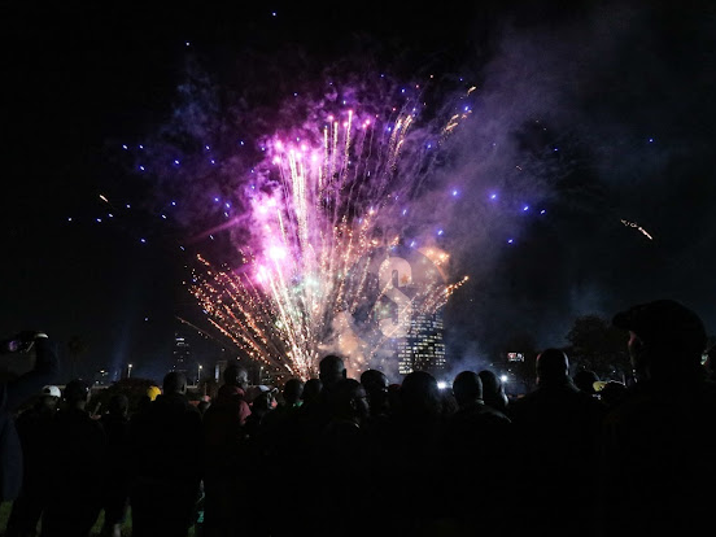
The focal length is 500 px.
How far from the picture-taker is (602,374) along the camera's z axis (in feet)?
198

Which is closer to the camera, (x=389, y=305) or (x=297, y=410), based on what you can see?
(x=297, y=410)

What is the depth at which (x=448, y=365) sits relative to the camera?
7485cm

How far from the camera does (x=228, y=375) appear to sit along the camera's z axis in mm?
6006

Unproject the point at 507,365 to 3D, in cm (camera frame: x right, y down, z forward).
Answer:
(2320, 1506, 7837)

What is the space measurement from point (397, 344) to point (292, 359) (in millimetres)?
36418

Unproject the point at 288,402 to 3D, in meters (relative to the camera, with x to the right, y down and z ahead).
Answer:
(-0.82, 1.60, 5.92)

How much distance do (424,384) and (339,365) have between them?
1.54 meters

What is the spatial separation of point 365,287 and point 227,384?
51.1 metres

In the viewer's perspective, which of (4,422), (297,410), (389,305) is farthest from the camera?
(389,305)

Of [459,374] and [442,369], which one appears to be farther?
[442,369]

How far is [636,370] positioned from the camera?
3.47m

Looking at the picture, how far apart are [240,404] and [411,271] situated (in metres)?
53.1

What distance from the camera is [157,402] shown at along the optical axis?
17.2ft

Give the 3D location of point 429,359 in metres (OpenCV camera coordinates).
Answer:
(10.14, 12.96, 70.76)

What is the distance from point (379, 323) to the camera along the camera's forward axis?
5997 cm

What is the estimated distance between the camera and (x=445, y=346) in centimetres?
7732

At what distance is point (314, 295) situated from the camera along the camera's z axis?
26.5 metres

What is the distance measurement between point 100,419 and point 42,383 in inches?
137

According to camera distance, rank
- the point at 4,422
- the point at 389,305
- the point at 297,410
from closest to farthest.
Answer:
the point at 4,422 < the point at 297,410 < the point at 389,305

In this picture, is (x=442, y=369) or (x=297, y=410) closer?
(x=297, y=410)

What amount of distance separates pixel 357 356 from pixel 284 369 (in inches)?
593

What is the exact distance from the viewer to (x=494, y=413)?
13.0ft
